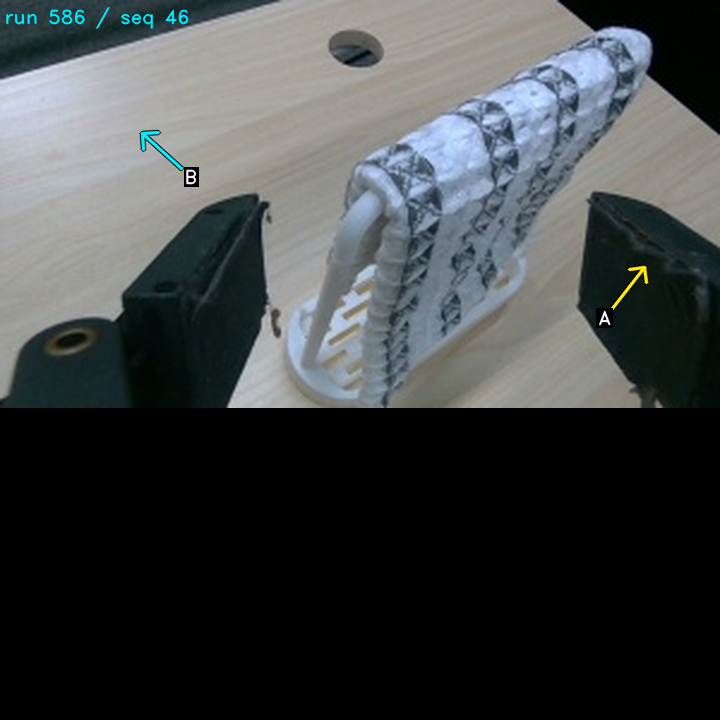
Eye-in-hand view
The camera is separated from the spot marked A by 7.9 cm.
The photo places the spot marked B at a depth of 37.6 cm.
